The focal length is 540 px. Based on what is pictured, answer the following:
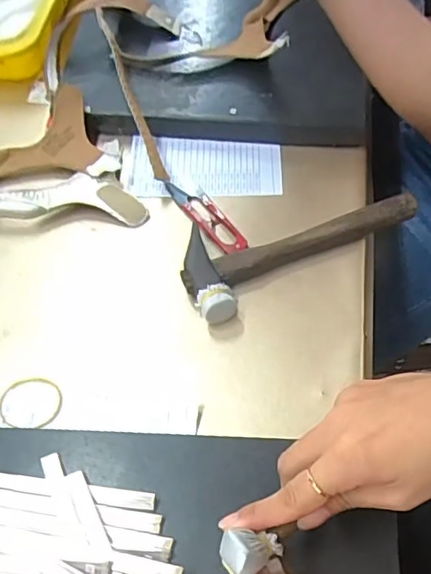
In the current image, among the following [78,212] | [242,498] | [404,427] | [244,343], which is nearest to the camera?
[404,427]

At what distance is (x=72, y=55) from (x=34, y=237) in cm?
24.6

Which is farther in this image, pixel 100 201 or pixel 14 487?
pixel 100 201

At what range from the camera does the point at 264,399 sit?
40.1 centimetres

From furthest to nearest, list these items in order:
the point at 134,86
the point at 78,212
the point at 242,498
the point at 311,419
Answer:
the point at 134,86, the point at 78,212, the point at 311,419, the point at 242,498

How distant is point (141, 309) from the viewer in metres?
0.460

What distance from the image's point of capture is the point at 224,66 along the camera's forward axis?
606 millimetres

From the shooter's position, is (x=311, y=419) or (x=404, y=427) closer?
(x=404, y=427)

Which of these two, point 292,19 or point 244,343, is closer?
point 244,343

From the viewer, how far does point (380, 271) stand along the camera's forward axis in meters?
0.624

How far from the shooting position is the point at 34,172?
0.558 metres

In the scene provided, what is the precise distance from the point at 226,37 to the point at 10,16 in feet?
0.734

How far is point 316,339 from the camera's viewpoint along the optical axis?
0.426 m

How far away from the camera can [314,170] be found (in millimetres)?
550

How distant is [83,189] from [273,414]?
271mm

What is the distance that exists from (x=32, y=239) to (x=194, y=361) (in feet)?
0.629

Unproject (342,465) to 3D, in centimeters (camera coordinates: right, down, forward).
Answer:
(6.2, 8.7, 24.8)

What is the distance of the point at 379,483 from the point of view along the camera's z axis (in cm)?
24.9

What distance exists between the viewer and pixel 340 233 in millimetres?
470

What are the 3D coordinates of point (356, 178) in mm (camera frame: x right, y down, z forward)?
(136, -99, 533)

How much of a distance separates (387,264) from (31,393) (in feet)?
1.346

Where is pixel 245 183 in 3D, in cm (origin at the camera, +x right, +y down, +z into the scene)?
(3.2, -9.2, 54.0)

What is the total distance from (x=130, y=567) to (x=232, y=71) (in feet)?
1.587
